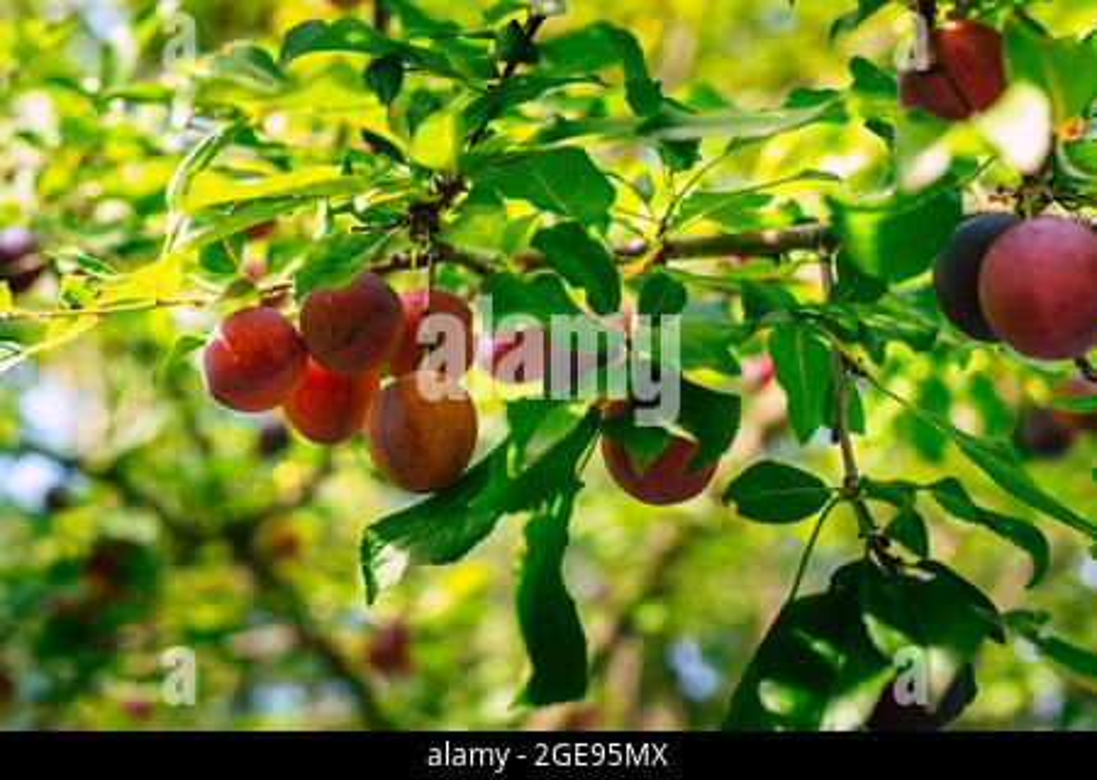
| real length of the cluster of plums at (413, 393) | 17.0 cm |
